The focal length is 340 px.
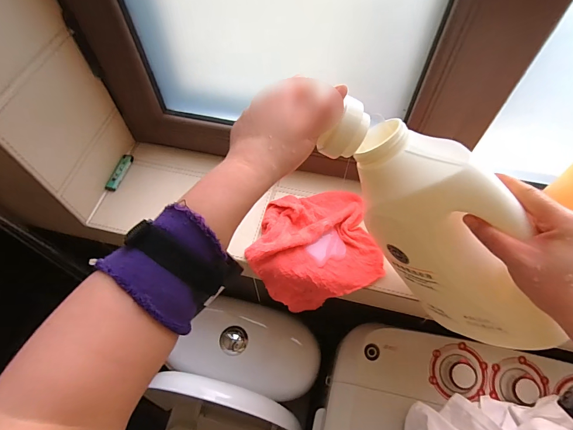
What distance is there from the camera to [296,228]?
1.900ft

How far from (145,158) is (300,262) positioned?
383mm

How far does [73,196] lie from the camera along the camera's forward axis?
1.861ft

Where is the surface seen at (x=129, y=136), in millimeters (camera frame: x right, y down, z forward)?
(-308, -154, 673)

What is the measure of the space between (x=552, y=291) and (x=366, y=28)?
57.4 cm

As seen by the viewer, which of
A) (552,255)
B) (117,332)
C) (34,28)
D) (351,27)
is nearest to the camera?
(117,332)

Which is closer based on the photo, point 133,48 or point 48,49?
point 48,49

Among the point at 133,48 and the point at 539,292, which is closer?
the point at 539,292

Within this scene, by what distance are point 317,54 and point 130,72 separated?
361 millimetres

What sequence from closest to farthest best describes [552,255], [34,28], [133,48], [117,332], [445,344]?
[117,332], [552,255], [34,28], [133,48], [445,344]

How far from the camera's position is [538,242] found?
0.295 meters

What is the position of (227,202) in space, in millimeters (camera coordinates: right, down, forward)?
(-47, -10, 271)

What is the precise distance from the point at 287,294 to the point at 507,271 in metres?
0.329

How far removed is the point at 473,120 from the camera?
474 mm

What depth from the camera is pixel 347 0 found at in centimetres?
64.3

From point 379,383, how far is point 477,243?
351 millimetres

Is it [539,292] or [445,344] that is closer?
[539,292]

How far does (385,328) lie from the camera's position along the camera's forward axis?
59.0cm

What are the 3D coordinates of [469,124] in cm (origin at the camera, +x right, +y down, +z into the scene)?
(25.6, -12.7, 48.0)

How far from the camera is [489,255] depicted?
32.3 cm

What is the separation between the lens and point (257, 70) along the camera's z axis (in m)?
0.694

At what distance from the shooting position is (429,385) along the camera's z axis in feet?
1.821

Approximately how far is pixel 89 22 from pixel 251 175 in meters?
0.402
